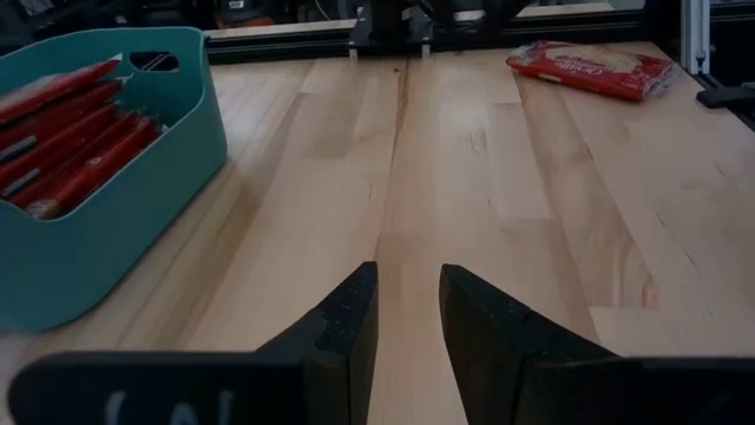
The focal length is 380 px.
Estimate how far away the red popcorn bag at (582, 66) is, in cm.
42.4
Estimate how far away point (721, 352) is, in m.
0.21
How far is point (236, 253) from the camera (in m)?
0.30
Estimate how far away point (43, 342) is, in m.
0.25
